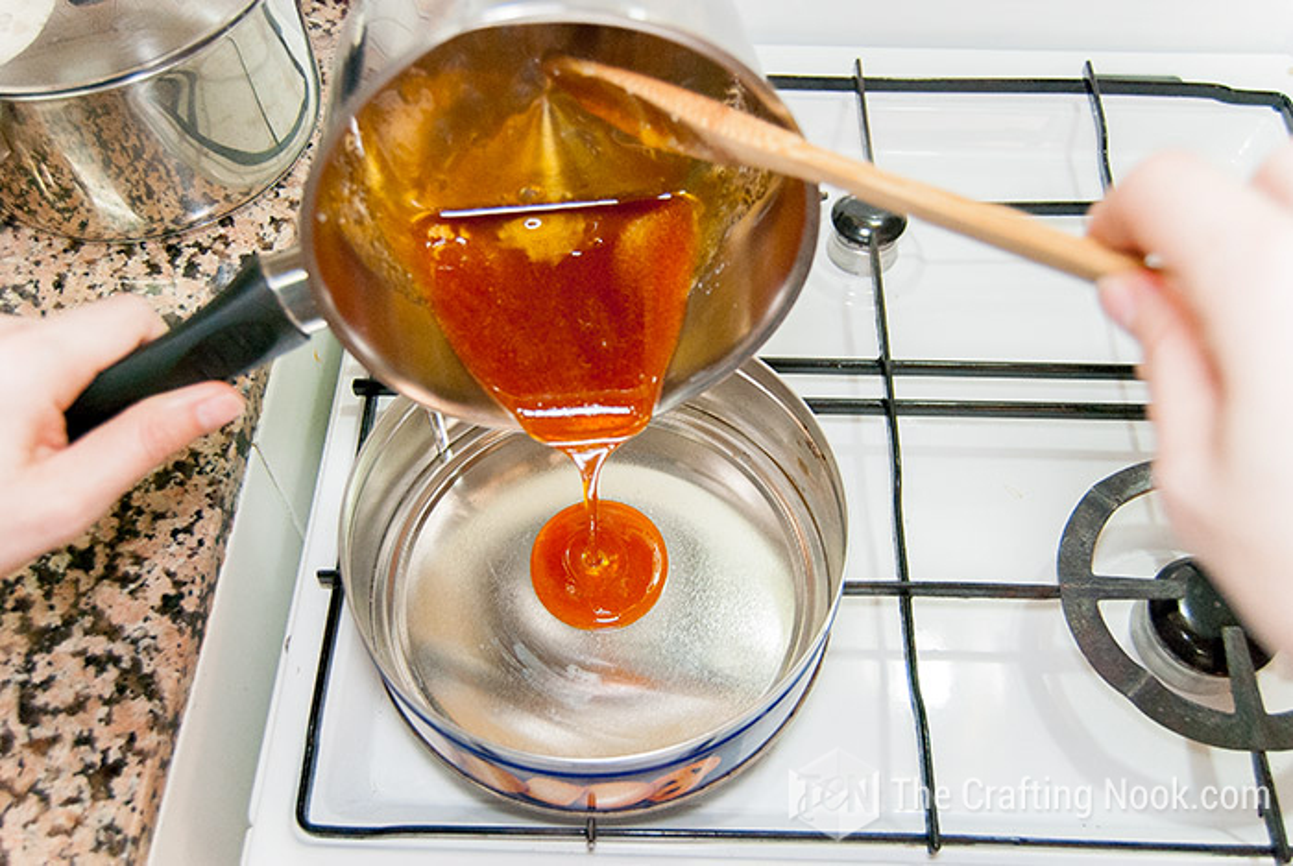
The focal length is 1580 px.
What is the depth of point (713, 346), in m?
0.637
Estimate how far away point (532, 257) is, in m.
0.643
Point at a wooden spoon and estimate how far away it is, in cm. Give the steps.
Location: (813, 163)
Opposite edges: (547, 69), (1129, 268)
Apparent size = √((1129 - 547)² + (268 - 69)²) = 615 px
True size ≈ 20.7 cm
Distance = focal length × true size / apparent size = 1580 × 20.7 / 615 = 53.2 cm
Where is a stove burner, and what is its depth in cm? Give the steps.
Location: (1172, 604)
Opposite edges: (1072, 516), (1256, 748)
Apparent size = √((1256 - 1072)² + (748 - 516)²) = 296 px
True size ≈ 12.1 cm
Distance = focal length × true size / apparent size = 1580 × 12.1 / 296 = 64.6 cm
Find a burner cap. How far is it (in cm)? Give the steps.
Location: (1197, 621)
Opposite edges: (1162, 571), (1229, 673)
Apparent size = √((1229 - 1162)² + (673 - 571)²) = 122 px
True size ≈ 4.9 cm
Distance = focal length × true size / apparent size = 1580 × 4.9 / 122 = 63.5 cm
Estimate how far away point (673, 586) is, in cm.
69.9
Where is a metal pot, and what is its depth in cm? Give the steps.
Location: (599, 680)
Opposite edges: (355, 621), (843, 565)
Apparent size = √((843 - 355)² + (621 - 565)²) = 491 px
True size ≈ 21.5 cm
Distance = focal length × true size / apparent size = 1580 × 21.5 / 491 = 69.2 cm
